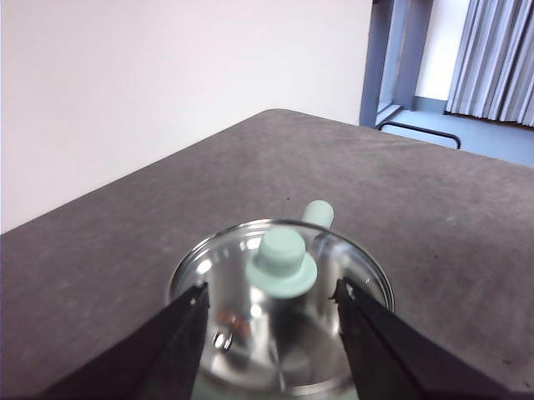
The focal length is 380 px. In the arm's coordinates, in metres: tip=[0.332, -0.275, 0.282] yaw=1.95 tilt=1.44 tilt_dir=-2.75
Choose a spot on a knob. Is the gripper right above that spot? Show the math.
Knob: pixel (283, 261)
Where the gripper would land: below the image
Error right in the image ~ 0.001 m
Error up in the image ~ 0.103 m
Image right, in the arm's axes = (cos(yaw), sin(yaw)) = (cos(1.95), sin(1.95)) = (-0.370, 0.929)
Image up, in the arm's axes = (-sin(yaw), cos(yaw)) = (-0.929, -0.370)
Move = error right * image right + error up * image up = 0.001 * (-0.370, 0.929) + 0.103 * (-0.929, -0.370) = (-0.096, -0.037) m
Target = tip + move = (0.332, -0.275) + (-0.096, -0.037) = (0.236, -0.312) m
Length of the move = sqrt((-0.096)**2 + (-0.037)**2) = 0.103 m
Lined up (within 0.02 m)? 0.103 >= 0.02, so no
